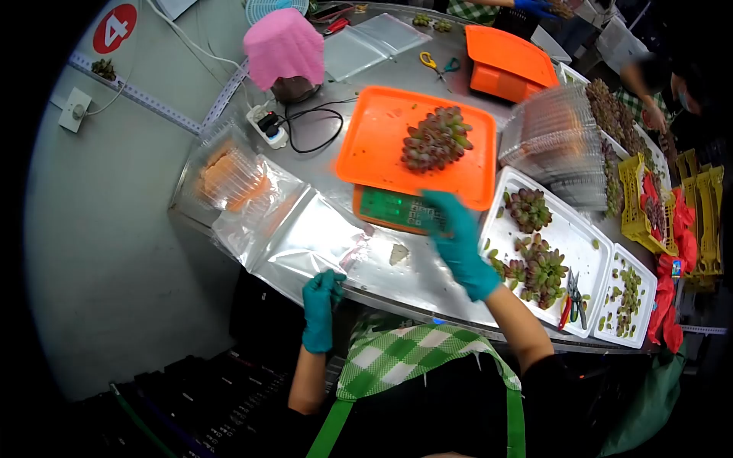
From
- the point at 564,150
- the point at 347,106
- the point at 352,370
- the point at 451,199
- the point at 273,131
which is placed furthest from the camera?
the point at 347,106

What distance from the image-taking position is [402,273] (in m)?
0.51

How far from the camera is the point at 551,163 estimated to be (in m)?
0.39

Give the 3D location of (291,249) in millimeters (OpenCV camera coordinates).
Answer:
(-206, 32, 503)

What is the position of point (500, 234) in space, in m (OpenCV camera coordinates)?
(0.274, -0.001, 0.497)

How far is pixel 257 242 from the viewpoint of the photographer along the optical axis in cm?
49.5

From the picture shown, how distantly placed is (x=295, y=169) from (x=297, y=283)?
0.926 feet

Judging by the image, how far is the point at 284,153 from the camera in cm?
56.2

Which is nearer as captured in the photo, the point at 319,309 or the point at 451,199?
the point at 451,199

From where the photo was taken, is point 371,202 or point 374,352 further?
point 371,202

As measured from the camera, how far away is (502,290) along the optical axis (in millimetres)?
290

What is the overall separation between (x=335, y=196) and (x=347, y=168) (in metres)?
0.13

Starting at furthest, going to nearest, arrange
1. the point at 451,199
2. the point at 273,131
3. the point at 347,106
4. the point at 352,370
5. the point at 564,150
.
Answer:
the point at 347,106 > the point at 273,131 > the point at 564,150 > the point at 451,199 > the point at 352,370

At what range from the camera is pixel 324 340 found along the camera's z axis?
35.9cm

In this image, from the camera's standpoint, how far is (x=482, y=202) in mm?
414

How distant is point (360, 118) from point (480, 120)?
25.6 centimetres

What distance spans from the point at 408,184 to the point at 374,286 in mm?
236

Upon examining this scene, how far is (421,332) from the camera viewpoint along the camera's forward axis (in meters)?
0.26

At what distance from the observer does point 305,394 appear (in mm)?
329

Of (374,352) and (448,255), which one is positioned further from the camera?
(448,255)

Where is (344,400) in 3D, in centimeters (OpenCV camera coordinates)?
(-3.6, 16.1, 18.4)

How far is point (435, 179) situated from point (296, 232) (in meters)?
0.32

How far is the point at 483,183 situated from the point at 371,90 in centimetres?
30.2
